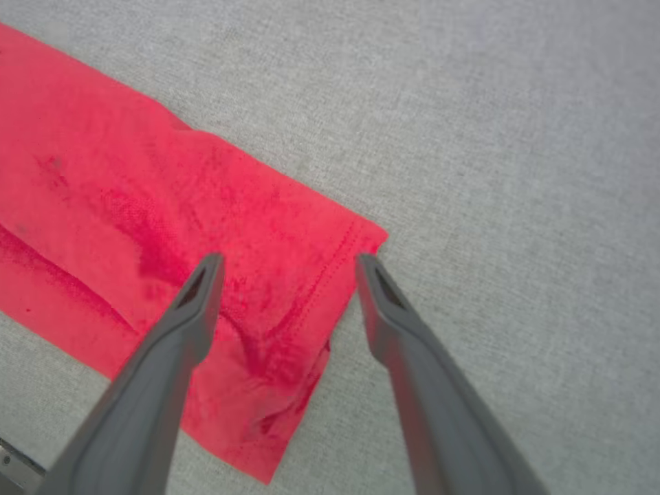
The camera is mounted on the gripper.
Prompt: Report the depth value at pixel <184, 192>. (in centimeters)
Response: 16.1 centimeters

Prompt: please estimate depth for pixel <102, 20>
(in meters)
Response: 0.190 meters

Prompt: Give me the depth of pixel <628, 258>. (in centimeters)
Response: 18.5 centimeters

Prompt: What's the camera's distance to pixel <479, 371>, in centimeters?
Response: 16.6 centimeters

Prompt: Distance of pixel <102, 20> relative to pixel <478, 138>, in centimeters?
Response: 23.7 centimeters

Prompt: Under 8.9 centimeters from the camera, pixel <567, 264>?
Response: no

